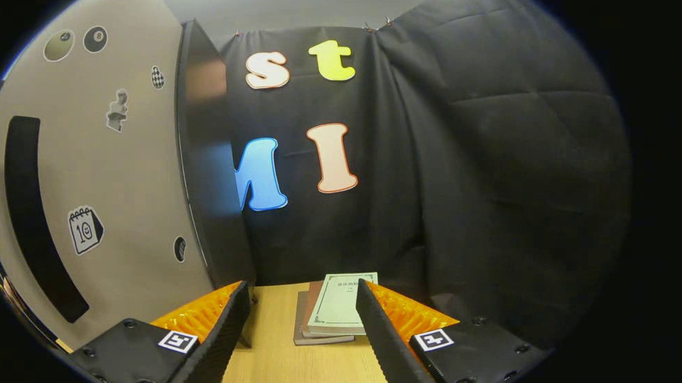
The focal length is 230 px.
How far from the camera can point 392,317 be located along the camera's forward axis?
9.7 cm

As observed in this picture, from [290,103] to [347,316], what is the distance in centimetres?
82.0

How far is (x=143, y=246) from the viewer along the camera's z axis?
17.1cm

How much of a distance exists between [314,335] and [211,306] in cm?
49.4

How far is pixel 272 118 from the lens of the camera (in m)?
0.76

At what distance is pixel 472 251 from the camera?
25.43 inches

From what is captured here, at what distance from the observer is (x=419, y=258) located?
31.98 inches

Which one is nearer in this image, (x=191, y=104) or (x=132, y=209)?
(x=132, y=209)

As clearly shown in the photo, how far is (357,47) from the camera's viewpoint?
79.0cm

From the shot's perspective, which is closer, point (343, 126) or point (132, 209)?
point (132, 209)

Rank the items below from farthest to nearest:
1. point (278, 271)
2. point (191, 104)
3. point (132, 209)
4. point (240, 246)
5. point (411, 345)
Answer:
1. point (278, 271)
2. point (240, 246)
3. point (191, 104)
4. point (132, 209)
5. point (411, 345)

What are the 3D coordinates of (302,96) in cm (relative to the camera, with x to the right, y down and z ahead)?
(-13.7, -42.3, 77.6)

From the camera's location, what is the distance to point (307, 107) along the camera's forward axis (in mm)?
779

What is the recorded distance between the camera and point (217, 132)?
489mm

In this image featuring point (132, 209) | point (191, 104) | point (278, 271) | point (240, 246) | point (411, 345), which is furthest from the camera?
point (278, 271)

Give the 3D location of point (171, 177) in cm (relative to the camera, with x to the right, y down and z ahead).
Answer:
(-26.0, -2.6, 26.6)

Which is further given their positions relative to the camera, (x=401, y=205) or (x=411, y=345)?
(x=401, y=205)

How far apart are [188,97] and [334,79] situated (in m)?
0.64

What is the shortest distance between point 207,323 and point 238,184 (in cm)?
74.7

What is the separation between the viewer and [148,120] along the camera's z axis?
0.20 meters

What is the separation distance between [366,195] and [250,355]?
2.331 ft

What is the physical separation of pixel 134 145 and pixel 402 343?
0.32 m

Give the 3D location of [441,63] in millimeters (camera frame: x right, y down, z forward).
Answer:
(410, -538, 636)
